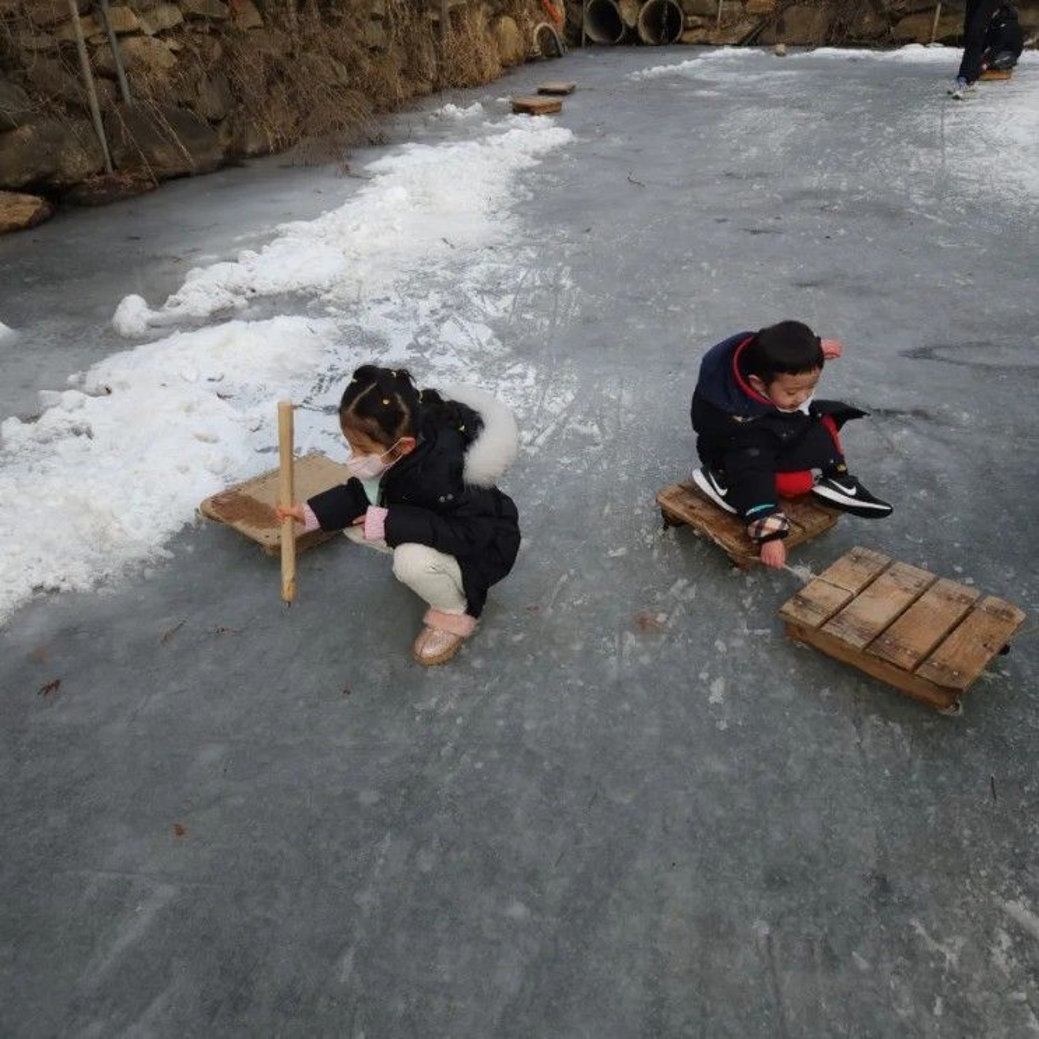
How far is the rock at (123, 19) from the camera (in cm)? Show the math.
Endpoints: (109, 19), (140, 19)
Actual size ≈ 26.4 cm
Apparent size = 140 − 109 = 31 px
Focal length ≈ 790 px
Distance = focal length × actual size ÷ apparent size = 790 × 26.4 ÷ 31 = 672.8 cm
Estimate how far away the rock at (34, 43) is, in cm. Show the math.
Endpoints: (13, 43), (58, 41)
Actual size ≈ 37.0 cm
Apparent size = √((58 − 13)² + (43 − 41)²) = 45 px
Distance = focal length × actual size ÷ apparent size = 790 × 37.0 ÷ 45 = 649.6 cm
